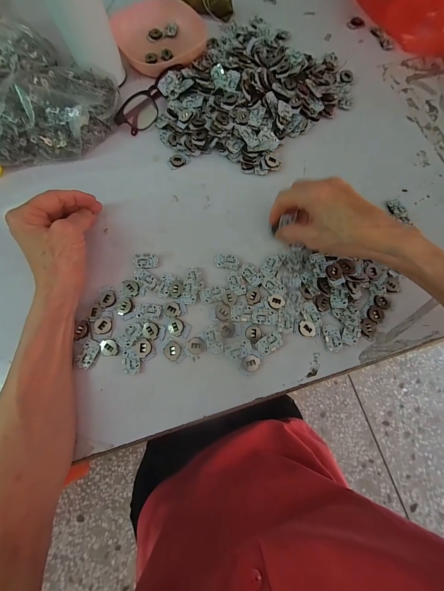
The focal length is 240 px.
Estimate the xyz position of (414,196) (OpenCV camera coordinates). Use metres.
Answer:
(0.261, -0.134, 0.318)

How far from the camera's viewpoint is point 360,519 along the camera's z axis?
22.8cm

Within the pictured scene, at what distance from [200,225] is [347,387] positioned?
1017mm

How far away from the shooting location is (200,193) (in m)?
0.32

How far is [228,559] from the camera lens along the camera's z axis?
21.3 centimetres

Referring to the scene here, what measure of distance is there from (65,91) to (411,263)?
44.5 centimetres

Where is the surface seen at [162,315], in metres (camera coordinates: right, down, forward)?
(-0.068, 0.023, 0.272)

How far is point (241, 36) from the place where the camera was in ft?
1.25

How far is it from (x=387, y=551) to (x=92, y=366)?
11.70 inches

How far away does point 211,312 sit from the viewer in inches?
10.83

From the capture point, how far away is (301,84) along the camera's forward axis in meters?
0.32

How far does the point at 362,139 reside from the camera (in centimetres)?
34.5

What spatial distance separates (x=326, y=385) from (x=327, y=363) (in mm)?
871

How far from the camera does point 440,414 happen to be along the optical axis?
1.01 m

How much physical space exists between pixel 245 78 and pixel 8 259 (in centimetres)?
39.3

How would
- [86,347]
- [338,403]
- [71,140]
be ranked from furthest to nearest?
1. [338,403]
2. [71,140]
3. [86,347]

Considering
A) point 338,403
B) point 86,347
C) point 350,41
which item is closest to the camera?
point 86,347

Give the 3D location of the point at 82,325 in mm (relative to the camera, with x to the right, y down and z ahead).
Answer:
(-155, 33, 267)

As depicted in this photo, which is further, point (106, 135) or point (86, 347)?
point (106, 135)

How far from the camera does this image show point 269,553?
0.680 feet

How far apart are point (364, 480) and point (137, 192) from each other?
1.25 m

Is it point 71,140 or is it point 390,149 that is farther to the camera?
point 390,149

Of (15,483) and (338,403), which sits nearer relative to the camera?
(15,483)
